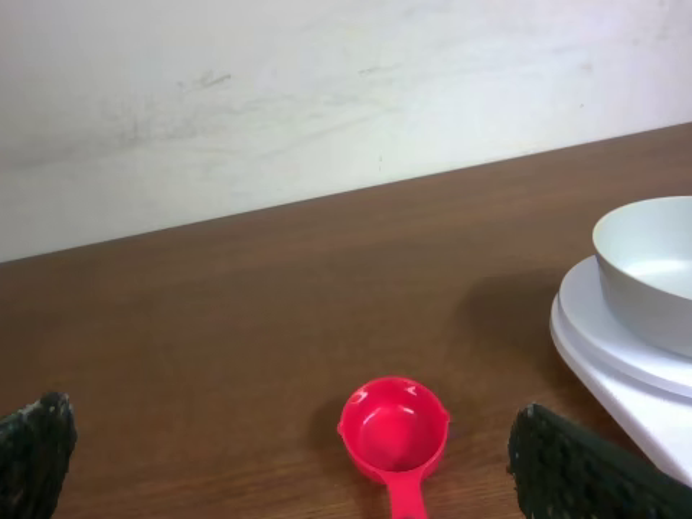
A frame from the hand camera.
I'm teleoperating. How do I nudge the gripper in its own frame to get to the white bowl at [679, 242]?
Right by 9.9 inches, then down by 2.1 inches, then forward by 8.3 inches.
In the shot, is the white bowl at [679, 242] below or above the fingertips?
Above.
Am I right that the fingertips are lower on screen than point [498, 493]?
No.
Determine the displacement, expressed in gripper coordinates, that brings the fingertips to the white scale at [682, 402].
Right by 7.8 inches, then down by 3.9 inches, then forward by 4.5 inches.
